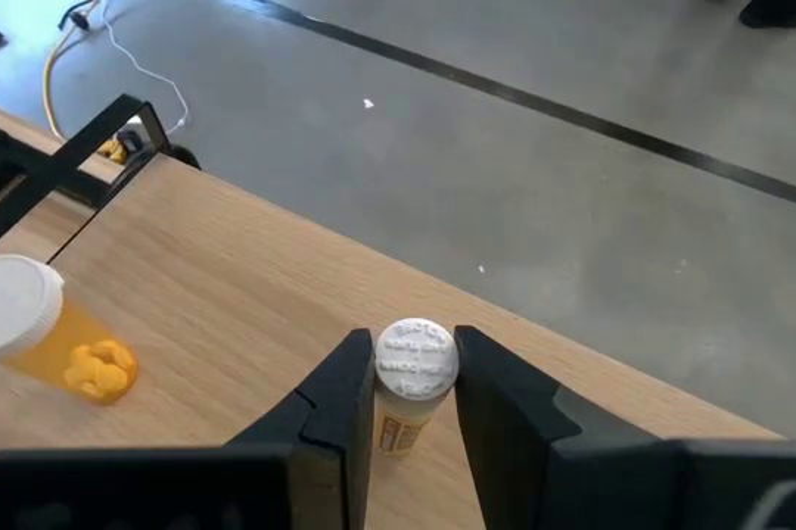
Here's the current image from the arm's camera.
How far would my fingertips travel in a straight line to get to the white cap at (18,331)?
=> 9 cm.
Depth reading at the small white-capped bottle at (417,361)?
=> 9 cm.
